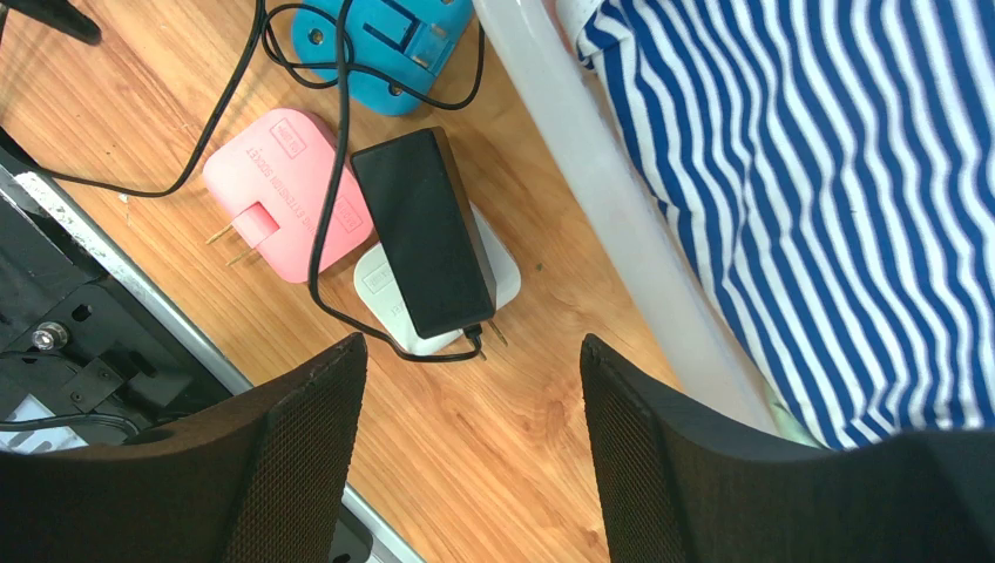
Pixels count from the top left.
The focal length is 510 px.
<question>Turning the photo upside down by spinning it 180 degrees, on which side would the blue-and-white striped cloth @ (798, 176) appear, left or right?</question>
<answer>Left.</answer>
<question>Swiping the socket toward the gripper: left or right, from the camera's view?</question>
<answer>Right.</answer>
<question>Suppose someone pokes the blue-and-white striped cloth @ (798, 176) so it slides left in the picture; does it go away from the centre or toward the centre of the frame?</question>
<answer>Toward the centre.</answer>
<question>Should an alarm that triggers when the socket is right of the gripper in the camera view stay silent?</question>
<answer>Yes.</answer>
